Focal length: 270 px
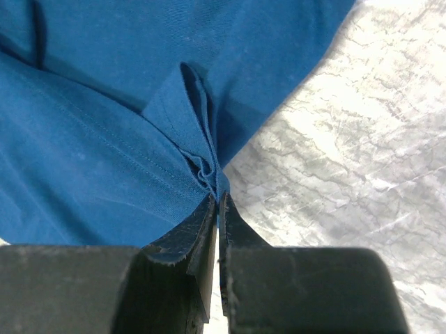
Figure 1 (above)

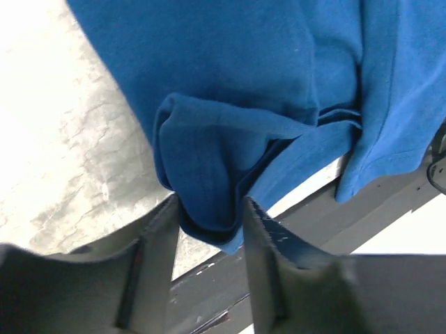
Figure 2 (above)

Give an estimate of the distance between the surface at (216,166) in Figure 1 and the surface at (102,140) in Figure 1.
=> 8.3 centimeters
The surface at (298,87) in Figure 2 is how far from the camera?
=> 14.2 centimeters
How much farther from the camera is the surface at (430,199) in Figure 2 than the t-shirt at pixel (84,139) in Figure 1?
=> 15.0 centimeters
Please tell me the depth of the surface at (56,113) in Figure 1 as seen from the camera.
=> 18.4 centimeters
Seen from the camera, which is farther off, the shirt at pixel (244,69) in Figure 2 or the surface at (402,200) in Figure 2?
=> The surface at (402,200) in Figure 2
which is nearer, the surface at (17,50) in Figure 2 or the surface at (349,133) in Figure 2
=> The surface at (17,50) in Figure 2
